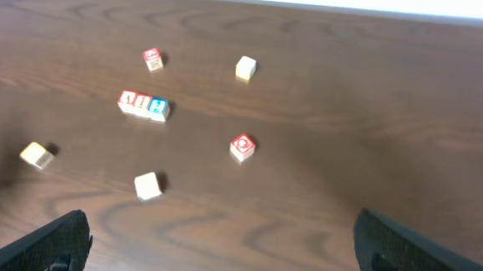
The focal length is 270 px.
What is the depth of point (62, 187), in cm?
46.2
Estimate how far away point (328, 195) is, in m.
0.437
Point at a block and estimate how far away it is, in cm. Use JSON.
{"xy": [36, 155], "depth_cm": 45.9}
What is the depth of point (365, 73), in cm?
55.3
